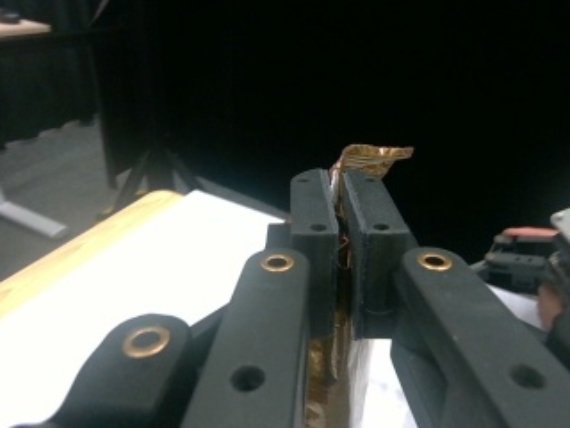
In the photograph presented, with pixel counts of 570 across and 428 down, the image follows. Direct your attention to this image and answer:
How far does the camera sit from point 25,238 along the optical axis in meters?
1.549

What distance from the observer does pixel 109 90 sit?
132.3 centimetres

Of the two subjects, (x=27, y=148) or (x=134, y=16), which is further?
(x=27, y=148)

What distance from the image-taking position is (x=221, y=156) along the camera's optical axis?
142.0 cm

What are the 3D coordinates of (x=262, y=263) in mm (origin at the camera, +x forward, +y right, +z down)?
(76, -4, 10)

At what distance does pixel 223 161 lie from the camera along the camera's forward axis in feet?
4.679

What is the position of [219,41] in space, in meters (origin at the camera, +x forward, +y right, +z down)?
(1.232, -0.204, -0.543)

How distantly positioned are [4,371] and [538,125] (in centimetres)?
91.7

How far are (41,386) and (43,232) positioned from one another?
1425 millimetres

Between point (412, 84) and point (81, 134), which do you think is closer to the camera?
point (412, 84)

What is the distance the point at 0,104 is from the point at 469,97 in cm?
229.3

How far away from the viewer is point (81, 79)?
2367 millimetres

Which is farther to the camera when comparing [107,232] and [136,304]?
[107,232]

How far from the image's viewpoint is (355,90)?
3.264 feet

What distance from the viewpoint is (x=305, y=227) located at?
84mm

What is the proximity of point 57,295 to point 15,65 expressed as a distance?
2220mm

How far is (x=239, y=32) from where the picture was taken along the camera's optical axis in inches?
46.04

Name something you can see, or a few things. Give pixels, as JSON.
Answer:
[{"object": "foil", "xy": [371, 159]}]
